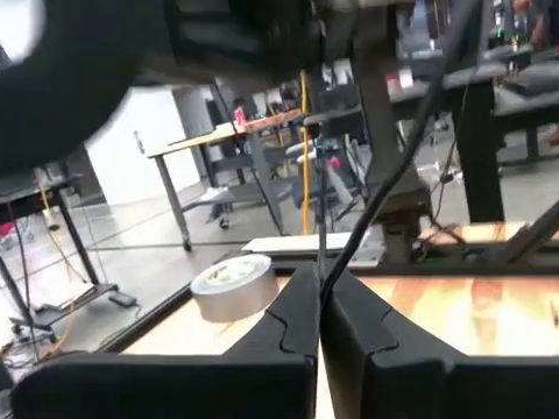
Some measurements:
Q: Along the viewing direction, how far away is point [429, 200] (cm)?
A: About 53.9 centimetres from the camera.
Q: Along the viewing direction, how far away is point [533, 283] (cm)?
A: About 46.4 centimetres from the camera.
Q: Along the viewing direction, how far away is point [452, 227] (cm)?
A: About 67.5 centimetres from the camera.
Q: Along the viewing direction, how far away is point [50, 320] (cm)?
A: About 259.4 centimetres from the camera.
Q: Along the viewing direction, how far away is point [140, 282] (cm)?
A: About 312.9 centimetres from the camera.
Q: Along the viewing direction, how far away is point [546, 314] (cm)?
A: About 40.5 centimetres from the camera.
